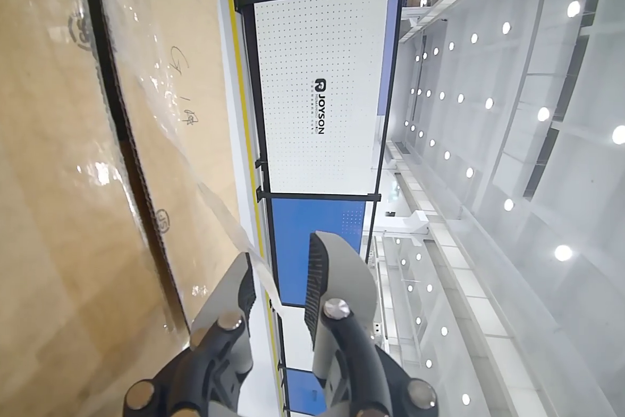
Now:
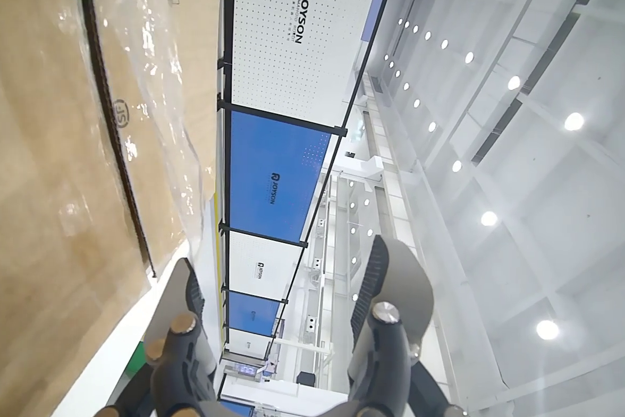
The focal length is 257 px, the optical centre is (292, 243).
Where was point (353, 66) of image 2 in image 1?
[375, 138]
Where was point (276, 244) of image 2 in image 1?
hidden
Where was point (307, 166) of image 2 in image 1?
[348, 231]
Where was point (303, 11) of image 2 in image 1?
[321, 109]
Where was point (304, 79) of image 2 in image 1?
[331, 159]
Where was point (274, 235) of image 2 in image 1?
hidden
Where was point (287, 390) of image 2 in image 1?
out of view
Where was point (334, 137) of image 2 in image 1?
[369, 203]
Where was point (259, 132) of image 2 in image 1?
[298, 211]
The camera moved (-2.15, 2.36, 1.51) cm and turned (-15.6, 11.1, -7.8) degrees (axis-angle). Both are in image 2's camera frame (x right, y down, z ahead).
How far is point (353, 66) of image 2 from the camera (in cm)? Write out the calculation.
Same point in image 1: (375, 138)
Lens distortion: too large to triangulate
Depth ≈ 186.4 cm
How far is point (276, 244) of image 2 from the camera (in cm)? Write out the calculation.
Same point in image 1: hidden, so can't triangulate
Depth ≈ 335.1 cm
